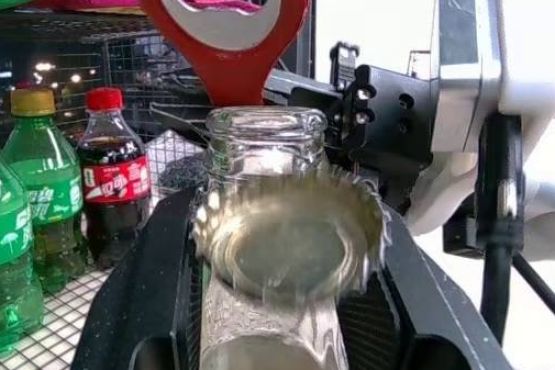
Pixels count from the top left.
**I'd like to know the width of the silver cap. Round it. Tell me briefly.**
Approximately 0.03 m.

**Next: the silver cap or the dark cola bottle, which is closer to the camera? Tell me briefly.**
Going with the silver cap.

